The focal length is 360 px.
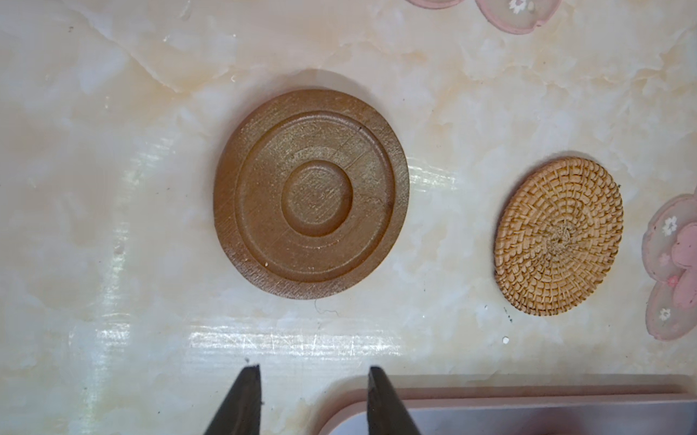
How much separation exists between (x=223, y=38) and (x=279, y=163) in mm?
65

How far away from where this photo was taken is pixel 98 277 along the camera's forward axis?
17.9 cm

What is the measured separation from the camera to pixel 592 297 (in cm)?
30.8

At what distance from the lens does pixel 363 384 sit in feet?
0.842

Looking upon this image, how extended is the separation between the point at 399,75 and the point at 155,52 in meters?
0.129

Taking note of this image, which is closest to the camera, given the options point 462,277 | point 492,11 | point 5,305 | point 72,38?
point 72,38

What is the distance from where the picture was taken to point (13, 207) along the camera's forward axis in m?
0.156

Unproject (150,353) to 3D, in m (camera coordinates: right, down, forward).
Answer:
(-0.111, 0.070, 0.200)

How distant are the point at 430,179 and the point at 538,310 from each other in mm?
131

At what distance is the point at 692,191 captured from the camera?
1.027 ft

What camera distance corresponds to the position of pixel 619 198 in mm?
280

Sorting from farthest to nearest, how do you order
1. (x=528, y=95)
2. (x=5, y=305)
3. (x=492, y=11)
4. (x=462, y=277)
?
(x=462, y=277)
(x=528, y=95)
(x=492, y=11)
(x=5, y=305)

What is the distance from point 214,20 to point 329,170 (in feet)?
0.303

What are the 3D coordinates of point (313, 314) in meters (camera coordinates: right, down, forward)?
(-0.023, 0.055, 0.229)

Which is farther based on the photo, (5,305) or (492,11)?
(492,11)

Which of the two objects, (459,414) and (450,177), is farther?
(459,414)

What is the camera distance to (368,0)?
0.607ft

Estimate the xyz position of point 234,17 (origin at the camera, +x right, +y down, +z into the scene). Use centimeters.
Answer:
(-5.6, -9.2, 16.5)

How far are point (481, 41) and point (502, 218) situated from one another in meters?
0.108

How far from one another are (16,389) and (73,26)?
175mm

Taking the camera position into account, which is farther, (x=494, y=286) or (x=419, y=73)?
(x=494, y=286)

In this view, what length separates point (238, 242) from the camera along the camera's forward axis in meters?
0.190

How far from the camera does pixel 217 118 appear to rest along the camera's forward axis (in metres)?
0.176
